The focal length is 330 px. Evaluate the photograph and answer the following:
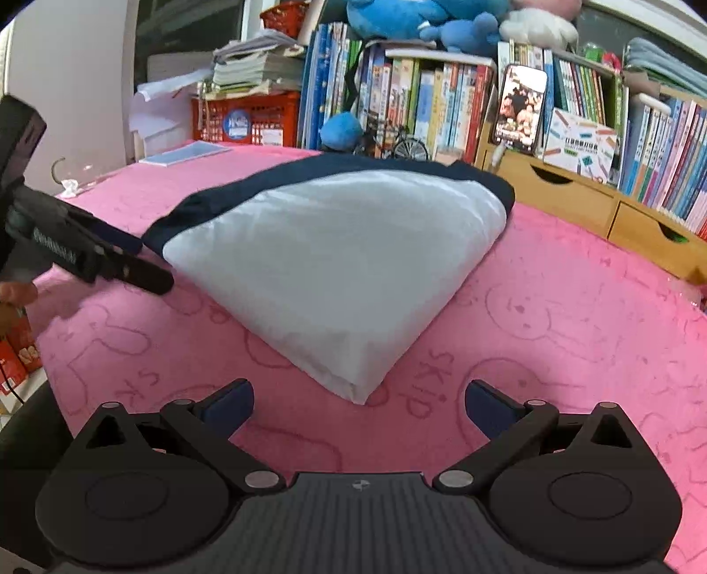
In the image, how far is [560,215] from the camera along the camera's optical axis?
447 millimetres

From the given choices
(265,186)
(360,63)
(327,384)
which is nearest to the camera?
(327,384)

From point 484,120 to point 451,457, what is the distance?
522 mm

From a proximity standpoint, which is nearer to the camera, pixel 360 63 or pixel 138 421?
pixel 138 421

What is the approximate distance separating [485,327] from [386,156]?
1.523 ft

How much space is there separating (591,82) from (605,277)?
1.215 ft

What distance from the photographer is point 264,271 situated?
0.616ft

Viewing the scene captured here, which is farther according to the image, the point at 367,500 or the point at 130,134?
the point at 130,134

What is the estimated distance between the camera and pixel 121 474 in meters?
0.04

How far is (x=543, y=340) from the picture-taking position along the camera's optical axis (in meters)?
0.21

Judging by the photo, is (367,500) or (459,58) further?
(459,58)

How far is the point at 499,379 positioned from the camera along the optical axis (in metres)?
0.18

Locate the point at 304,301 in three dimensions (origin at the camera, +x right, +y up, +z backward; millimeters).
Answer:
(-29, 0, -170)

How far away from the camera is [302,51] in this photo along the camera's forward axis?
516mm

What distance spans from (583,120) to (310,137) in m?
0.51

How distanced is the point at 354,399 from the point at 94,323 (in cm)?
18.9

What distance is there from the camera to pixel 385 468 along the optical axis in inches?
5.09

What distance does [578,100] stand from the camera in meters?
0.40

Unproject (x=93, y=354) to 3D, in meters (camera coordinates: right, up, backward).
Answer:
(-0.168, -0.034, -0.153)

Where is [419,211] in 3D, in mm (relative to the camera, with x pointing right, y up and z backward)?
(47, 71, -252)

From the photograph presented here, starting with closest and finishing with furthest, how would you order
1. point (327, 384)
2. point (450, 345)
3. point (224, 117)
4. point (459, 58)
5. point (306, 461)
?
point (306, 461) → point (327, 384) → point (450, 345) → point (459, 58) → point (224, 117)

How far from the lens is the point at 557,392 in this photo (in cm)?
16.9

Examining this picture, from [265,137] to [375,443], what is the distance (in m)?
0.69
